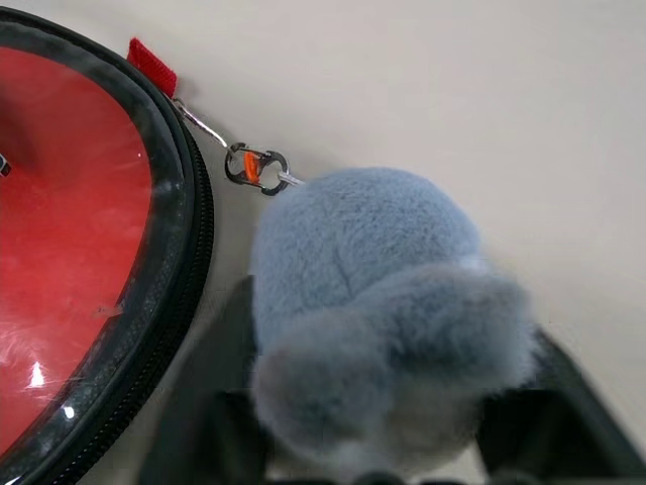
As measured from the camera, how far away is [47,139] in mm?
149

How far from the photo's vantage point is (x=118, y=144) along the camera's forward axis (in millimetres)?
148

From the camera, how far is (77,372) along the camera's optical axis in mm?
115

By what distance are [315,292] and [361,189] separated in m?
0.023

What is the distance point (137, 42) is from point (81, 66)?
0.028 metres

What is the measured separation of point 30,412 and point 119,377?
25 millimetres

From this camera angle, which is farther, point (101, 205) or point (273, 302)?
point (101, 205)

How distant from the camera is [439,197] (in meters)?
0.081

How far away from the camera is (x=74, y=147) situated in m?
0.148

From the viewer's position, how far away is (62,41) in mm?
160

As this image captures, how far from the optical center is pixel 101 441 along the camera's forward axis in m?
0.109

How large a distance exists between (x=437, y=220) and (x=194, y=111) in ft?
0.454

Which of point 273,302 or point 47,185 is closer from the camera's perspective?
point 273,302

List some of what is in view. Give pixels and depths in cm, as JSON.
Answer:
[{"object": "grey plush ball", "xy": [374, 304], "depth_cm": 6.1}, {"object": "small metal snap hook", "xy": [257, 170], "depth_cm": 16.3}]

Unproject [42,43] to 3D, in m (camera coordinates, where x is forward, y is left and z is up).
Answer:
(0.159, 0.111, 0.080)

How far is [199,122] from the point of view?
0.172 meters

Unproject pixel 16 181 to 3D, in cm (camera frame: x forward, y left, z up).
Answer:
(14.2, 10.9, 2.2)
